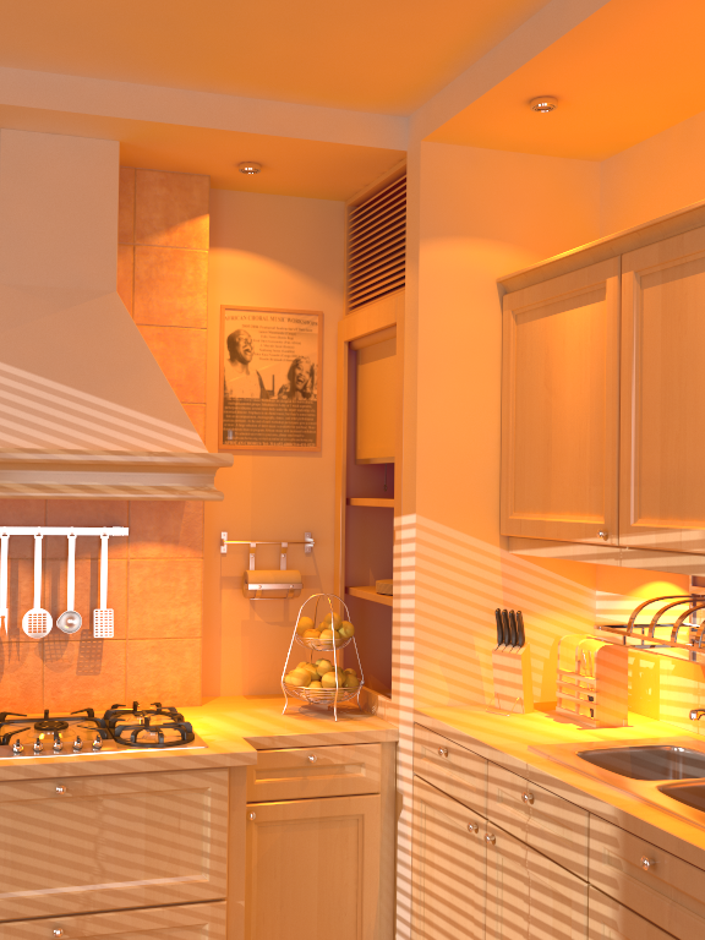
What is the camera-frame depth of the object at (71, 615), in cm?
335.2
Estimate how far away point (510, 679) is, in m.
3.07
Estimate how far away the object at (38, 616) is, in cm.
330.7
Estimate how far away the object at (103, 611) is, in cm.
336.5
